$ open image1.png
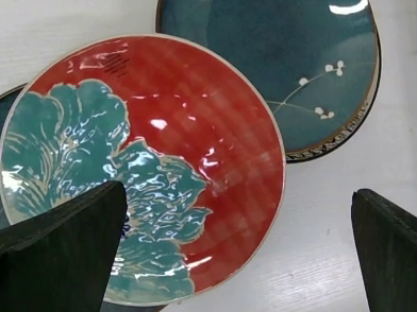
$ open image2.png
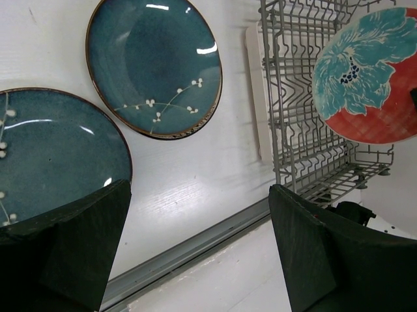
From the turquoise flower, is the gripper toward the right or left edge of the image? left
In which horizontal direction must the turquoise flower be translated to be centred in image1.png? right
